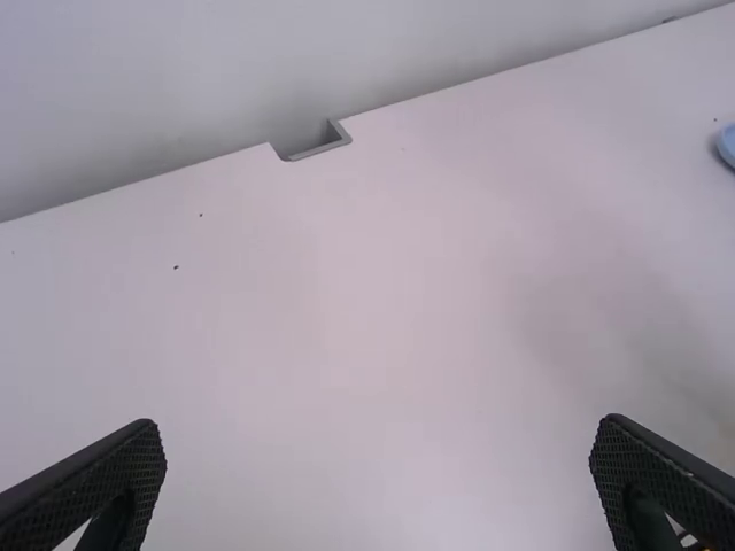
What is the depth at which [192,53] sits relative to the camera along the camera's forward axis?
0.31 meters

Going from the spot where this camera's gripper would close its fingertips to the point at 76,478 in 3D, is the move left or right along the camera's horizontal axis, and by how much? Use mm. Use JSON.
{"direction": "left", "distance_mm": 47}

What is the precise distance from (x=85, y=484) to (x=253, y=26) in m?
0.33

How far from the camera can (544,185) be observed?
38.9cm

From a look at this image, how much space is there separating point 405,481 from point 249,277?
163 millimetres

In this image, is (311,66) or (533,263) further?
(311,66)

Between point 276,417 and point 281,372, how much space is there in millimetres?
27

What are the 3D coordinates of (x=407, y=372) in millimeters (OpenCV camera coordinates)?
(19, 58, 281)

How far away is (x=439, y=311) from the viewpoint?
307 mm

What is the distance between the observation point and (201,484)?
0.765 ft

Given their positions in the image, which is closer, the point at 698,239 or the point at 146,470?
the point at 146,470

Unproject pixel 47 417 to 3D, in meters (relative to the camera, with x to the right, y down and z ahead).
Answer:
(-0.180, 0.075, 0.242)

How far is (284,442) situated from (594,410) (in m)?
0.19

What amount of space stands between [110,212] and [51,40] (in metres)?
0.11

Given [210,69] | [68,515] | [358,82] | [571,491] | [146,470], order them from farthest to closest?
[358,82], [210,69], [571,491], [146,470], [68,515]

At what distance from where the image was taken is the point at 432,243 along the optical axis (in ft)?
1.11

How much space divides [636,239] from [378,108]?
0.27m

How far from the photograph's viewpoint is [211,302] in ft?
0.96

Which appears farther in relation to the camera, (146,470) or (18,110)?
(18,110)

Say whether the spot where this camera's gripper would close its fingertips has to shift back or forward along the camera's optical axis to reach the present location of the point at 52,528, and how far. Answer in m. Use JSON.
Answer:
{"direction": "back", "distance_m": 0.031}

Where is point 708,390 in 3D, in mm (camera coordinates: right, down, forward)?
(222, 75, 299)

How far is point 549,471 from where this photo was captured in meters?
0.26

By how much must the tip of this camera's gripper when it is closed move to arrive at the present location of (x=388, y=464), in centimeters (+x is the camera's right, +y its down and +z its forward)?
(0.6, 6.9, 15.5)

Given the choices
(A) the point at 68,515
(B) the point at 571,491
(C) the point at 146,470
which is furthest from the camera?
(B) the point at 571,491

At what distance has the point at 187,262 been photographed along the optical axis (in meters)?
0.31

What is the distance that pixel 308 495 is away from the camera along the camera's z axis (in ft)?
0.78

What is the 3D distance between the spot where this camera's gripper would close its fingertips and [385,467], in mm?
169
